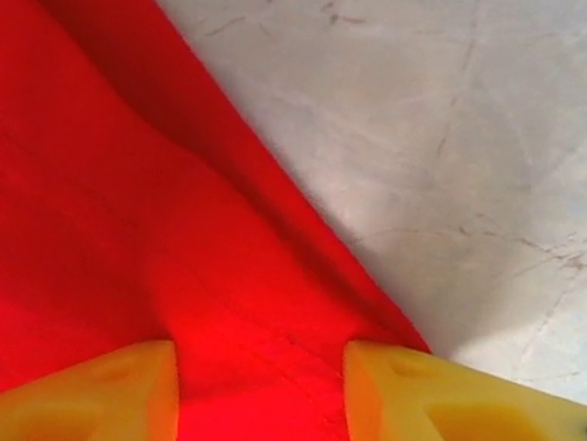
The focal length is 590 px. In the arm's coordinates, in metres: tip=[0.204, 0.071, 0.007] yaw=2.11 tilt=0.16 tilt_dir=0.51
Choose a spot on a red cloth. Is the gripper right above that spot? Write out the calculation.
Red cloth: pixel (27, 190)
Where the gripper would land: (260, 368)
Error right in the image ~ -0.027 m
Error up in the image ~ 0.038 m
Image right, in the arm's axes = (cos(yaw), sin(yaw)) = (cos(2.11), sin(2.11)) = (-0.513, 0.858)
Image up, in the arm's axes = (-sin(yaw), cos(yaw)) = (-0.858, -0.513)
Move = error right * image right + error up * image up = -0.027 * (-0.513, 0.858) + 0.038 * (-0.858, -0.513) = (-0.019, -0.043) m
New position = tip + move = (0.204, 0.071) + (-0.019, -0.043) = (0.185, 0.028) m
Length of the move = sqrt((-0.019)**2 + (-0.043)**2) = 0.047 m
Lined up (within 0.02 m)? 0.047 >= 0.02, so no
